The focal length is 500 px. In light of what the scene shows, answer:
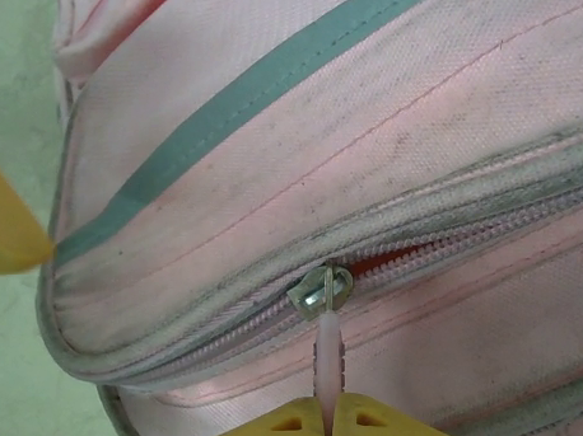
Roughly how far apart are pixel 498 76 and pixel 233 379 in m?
0.096

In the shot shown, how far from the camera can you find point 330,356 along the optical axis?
92mm

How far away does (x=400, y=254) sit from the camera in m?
0.108

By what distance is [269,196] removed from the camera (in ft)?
0.412

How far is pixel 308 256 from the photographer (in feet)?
0.353

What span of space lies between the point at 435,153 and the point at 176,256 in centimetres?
7.2

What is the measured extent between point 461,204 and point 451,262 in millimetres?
14

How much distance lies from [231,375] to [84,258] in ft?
0.190

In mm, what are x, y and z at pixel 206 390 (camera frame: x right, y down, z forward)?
(-22, 46, 133)

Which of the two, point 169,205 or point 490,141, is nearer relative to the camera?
point 490,141

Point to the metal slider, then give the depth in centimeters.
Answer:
(317, 291), 10.3 centimeters

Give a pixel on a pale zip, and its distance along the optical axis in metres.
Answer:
[261,319], 0.112 metres

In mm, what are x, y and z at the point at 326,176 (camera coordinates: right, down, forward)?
(8, -10, 118)

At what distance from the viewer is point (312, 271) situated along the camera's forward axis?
106mm

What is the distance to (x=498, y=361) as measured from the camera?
0.340ft

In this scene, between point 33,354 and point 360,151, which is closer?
point 360,151

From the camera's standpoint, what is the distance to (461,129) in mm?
105

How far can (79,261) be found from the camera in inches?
6.02

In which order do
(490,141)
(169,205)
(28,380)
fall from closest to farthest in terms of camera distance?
(490,141) < (169,205) < (28,380)
